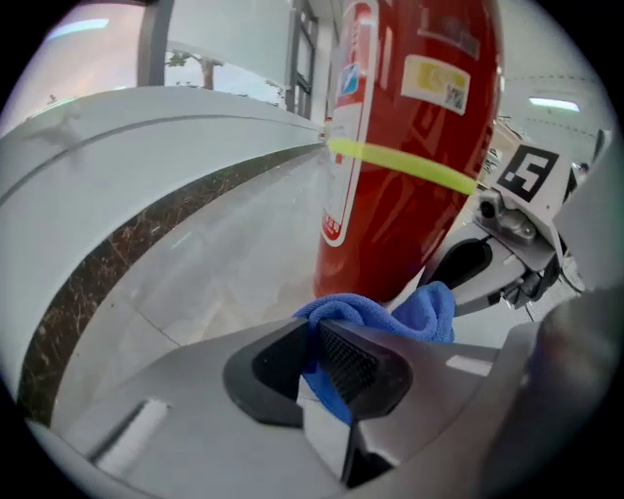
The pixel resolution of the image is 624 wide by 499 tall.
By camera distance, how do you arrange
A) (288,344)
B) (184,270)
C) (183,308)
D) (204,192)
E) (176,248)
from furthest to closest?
(204,192) → (176,248) → (184,270) → (183,308) → (288,344)

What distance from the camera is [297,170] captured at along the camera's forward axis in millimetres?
844

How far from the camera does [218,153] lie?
436mm

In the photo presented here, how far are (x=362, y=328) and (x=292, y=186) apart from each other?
606 millimetres

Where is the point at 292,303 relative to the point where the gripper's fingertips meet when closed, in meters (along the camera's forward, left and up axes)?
(0.098, 0.034, -0.031)

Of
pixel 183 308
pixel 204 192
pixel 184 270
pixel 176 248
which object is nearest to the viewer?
pixel 183 308

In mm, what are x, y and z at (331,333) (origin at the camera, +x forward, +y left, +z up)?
(84, -13, -55)

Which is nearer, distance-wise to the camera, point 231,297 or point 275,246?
point 231,297

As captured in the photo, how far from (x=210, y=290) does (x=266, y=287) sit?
0.318ft

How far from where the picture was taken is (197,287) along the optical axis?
21.3 cm

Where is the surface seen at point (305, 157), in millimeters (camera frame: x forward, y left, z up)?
(1283, 41, 855)

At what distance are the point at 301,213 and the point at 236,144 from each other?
1.479 ft

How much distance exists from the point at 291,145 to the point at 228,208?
0.963 meters

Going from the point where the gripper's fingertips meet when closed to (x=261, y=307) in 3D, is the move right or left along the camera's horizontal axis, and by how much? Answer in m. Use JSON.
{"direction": "left", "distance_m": 0.078}

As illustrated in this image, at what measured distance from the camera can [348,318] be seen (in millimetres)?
97

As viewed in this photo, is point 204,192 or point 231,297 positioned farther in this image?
point 204,192

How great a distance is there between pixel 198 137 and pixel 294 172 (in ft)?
1.788

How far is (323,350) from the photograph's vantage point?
0.091 meters

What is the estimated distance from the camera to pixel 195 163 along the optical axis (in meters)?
0.354

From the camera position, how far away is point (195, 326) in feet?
0.536

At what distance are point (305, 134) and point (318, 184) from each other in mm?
1208

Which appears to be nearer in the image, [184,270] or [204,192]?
[184,270]

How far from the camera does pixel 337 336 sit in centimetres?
7.8

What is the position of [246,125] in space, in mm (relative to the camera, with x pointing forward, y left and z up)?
(518, 285, 545)

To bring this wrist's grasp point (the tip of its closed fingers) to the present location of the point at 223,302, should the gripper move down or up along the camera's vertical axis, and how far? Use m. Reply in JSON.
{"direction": "down", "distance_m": 0.033}

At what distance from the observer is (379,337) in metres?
0.066

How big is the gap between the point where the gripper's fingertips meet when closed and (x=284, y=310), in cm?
10.7
